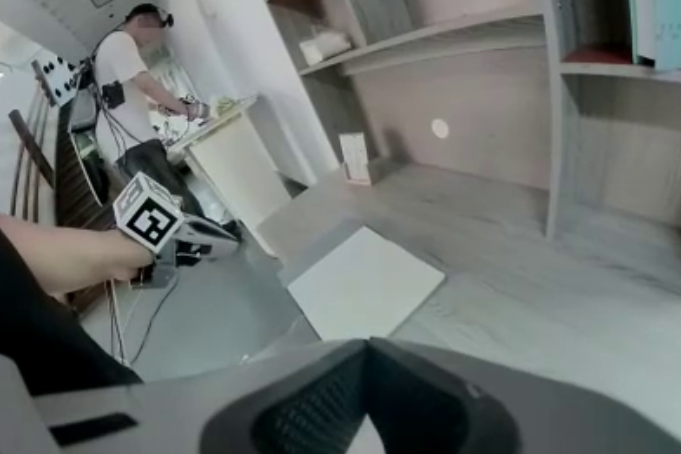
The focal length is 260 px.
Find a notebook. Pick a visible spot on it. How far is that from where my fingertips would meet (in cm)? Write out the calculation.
Where the fingertips would meet: at (354, 334), depth ≈ 10.7 cm
Notebook: at (365, 279), depth ≈ 46.2 cm
Ahead = object depth - fingertip depth = 46.2 - 10.7 = 35.5 cm
Right of the fingertips ≈ -0.2 cm
Down from the fingertips ≈ 7.0 cm
Total distance = sqrt(ahead^2 + right^2 + down^2) = sqrt(35.5^2 + (-0.2)^2 + 7.0^2) = 36.2 cm
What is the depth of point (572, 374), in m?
0.23
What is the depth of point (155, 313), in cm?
135.0
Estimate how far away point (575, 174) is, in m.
0.38
